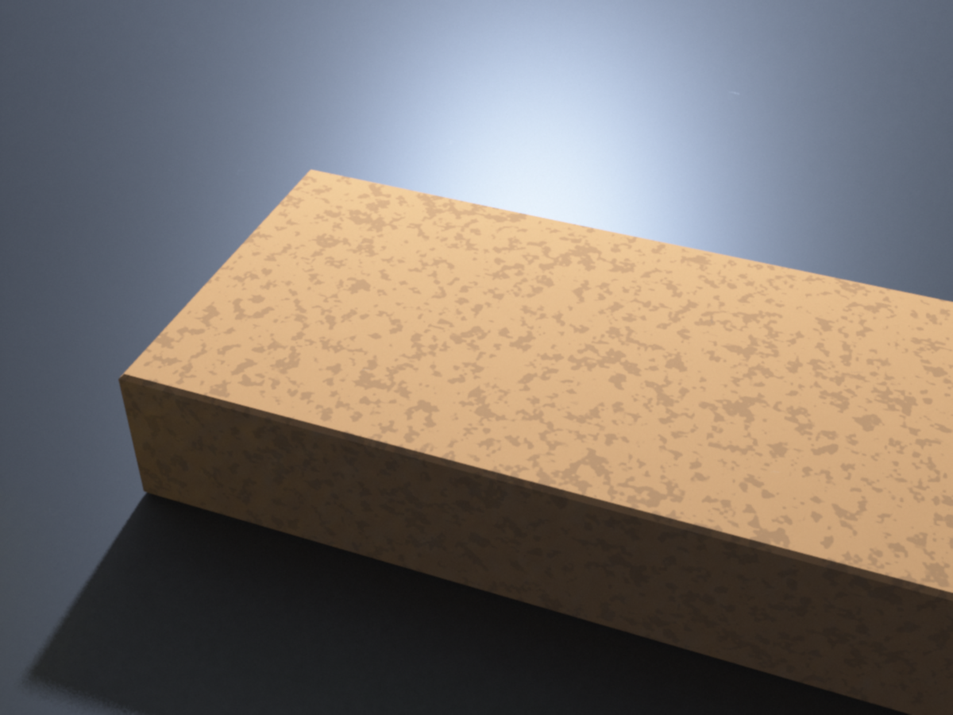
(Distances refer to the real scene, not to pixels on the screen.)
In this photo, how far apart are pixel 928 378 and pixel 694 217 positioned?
0.103 meters

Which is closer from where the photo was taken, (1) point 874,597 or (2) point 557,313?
(1) point 874,597

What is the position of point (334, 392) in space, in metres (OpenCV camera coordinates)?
(-0.024, 0.006, 0.193)

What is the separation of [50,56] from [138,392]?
20.2 centimetres

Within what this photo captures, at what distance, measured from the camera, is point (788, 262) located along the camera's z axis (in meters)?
0.278

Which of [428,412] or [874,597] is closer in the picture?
[874,597]

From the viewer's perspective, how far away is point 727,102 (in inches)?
13.50

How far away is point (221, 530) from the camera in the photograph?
0.681ft

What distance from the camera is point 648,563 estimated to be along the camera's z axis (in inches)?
7.08

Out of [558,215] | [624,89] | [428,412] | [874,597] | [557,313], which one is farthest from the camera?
[624,89]

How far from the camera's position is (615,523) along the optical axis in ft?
0.580

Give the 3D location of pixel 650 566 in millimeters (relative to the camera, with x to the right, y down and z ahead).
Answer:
(27, 33, 180)

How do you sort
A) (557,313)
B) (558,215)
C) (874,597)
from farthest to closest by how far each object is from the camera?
(558,215) > (557,313) > (874,597)

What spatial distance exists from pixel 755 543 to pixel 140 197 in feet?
0.623

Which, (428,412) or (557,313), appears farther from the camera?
(557,313)

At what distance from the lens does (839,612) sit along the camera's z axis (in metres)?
0.172

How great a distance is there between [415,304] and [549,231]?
0.037m

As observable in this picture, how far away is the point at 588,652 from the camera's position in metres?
0.189

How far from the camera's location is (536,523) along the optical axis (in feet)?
0.600

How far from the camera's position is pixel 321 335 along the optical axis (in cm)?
20.5

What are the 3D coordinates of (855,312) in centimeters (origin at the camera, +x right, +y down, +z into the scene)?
(7.1, -0.8, 21.5)

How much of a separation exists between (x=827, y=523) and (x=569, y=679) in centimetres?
4.8

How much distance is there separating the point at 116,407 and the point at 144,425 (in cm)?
3.4
